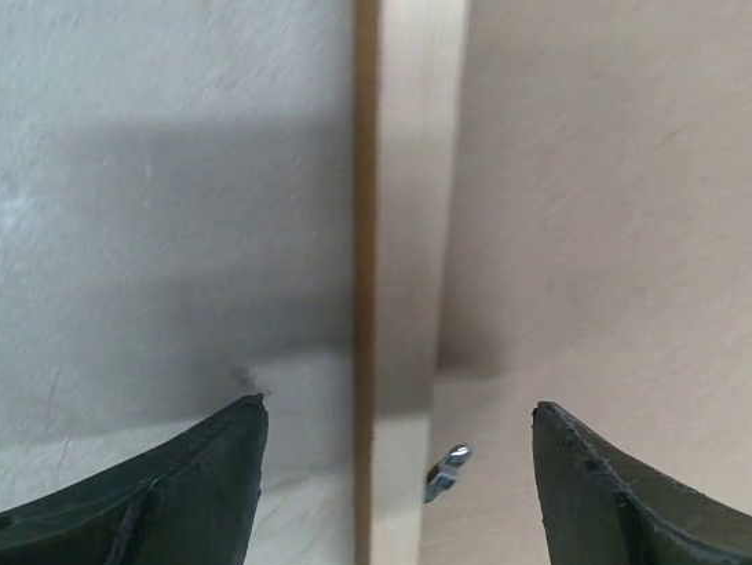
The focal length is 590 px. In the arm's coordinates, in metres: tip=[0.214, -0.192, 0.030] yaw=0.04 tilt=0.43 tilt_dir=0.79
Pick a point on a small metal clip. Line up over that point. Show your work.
Small metal clip: pixel (445, 473)
Going straight down, the gripper lands at: (395, 400)
Gap right in the image: about 0.018 m
Gap up in the image: about -0.043 m
Image right, in the arm's axes = (cos(yaw), sin(yaw)) = (cos(0.04), sin(0.04)) = (0.999, 0.040)
Image up, in the arm's axes = (-sin(yaw), cos(yaw)) = (-0.040, 0.999)
Move = gap right * image right + gap up * image up = 0.018 * (0.999, 0.040) + (-0.043) * (-0.040, 0.999) = (0.020, -0.042) m
Target = tip + move = (0.214, -0.192) + (0.020, -0.042) = (0.234, -0.234) m
Distance to move = sqrt(0.020^2 + (-0.042)^2) = 0.047 m
Lined up before the move (within 0.02 m)? 0.047 >= 0.02, so no
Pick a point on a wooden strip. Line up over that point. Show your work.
Wooden strip: pixel (412, 8)
Going straight down, the gripper lands at: (395, 400)
Gap right in the image: about 0.004 m
Gap up in the image: about 0.090 m
Image right, in the arm's axes = (cos(yaw), sin(yaw)) = (cos(0.04), sin(0.04)) = (0.999, 0.040)
Image up, in the arm's axes = (-sin(yaw), cos(yaw)) = (-0.040, 0.999)
Move = gap right * image right + gap up * image up = 0.004 * (0.999, 0.040) + 0.090 * (-0.040, 0.999) = (0.000, 0.090) m
Target = tip + move = (0.214, -0.192) + (0.000, 0.090) = (0.214, -0.102) m
Distance to move = sqrt(0.000^2 + 0.090^2) = 0.090 m
Lined up before the move (within 0.02 m)? 0.090 >= 0.02, so no
